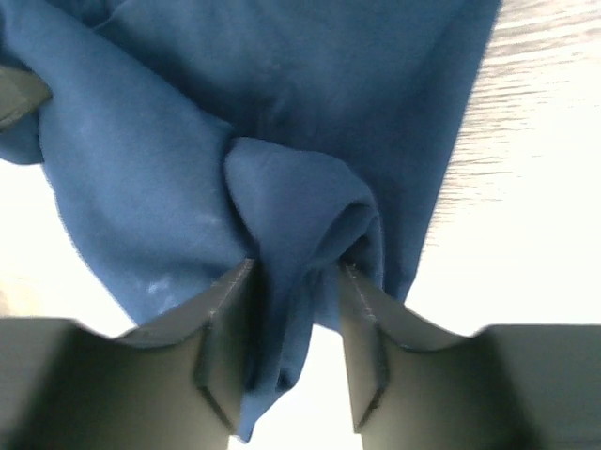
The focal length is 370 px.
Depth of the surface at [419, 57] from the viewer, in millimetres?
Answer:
144 millimetres or so.
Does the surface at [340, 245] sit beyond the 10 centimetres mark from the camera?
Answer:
yes
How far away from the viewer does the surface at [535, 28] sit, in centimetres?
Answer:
The camera is 13.1 centimetres from the surface at [535, 28].
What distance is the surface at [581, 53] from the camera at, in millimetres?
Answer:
I'd estimate 128 millimetres.
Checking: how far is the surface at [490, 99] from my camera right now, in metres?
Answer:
The depth is 0.146 metres.
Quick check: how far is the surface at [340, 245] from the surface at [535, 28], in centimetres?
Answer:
Roughly 10.5 centimetres in a straight line.
